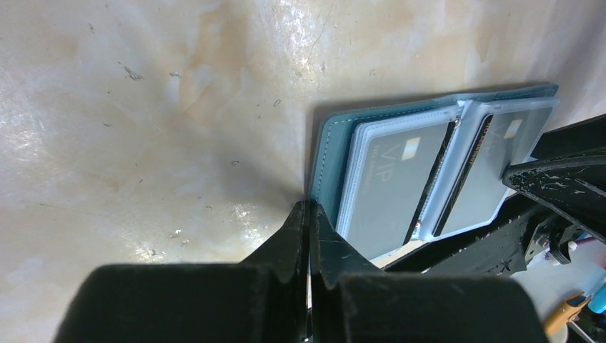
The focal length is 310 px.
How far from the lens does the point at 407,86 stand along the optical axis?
136mm

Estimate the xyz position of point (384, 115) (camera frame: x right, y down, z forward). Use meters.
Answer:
(0.033, -0.024, 0.134)

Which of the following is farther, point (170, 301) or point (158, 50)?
point (158, 50)

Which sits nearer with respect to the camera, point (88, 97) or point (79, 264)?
point (88, 97)

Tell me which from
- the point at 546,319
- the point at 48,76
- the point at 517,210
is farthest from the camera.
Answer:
the point at 546,319

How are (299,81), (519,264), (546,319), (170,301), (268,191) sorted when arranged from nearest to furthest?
1. (170,301)
2. (299,81)
3. (268,191)
4. (519,264)
5. (546,319)

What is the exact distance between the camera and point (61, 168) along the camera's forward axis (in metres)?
0.096

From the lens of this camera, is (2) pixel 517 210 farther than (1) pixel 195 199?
Yes

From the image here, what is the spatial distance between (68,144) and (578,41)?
0.798 ft

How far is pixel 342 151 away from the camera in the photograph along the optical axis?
13.4 cm

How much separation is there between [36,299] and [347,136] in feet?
0.455

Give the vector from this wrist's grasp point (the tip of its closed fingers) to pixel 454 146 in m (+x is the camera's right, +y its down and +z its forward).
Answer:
(0.075, -0.032, 0.009)

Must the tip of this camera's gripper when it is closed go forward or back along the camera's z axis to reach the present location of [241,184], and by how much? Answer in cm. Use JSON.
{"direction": "back", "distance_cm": 2.1}

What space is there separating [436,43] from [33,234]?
168 millimetres

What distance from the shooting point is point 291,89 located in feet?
0.374

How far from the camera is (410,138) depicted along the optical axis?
0.456ft

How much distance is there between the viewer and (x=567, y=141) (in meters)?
0.185

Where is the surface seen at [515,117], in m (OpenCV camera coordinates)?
(0.109, -0.028, 0.161)

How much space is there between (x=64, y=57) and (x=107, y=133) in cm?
2.4

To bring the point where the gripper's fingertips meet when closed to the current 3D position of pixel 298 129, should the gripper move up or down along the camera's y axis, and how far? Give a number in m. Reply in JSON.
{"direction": "up", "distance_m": 0.036}

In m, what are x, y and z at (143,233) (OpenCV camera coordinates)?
(-0.065, 0.025, 0.122)

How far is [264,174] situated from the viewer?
0.130 metres

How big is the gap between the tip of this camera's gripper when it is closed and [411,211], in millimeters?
63

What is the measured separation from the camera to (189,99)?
101 millimetres

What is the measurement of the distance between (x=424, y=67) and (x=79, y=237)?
0.152m

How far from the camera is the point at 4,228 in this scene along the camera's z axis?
99 mm

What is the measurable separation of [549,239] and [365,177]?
27.9 centimetres
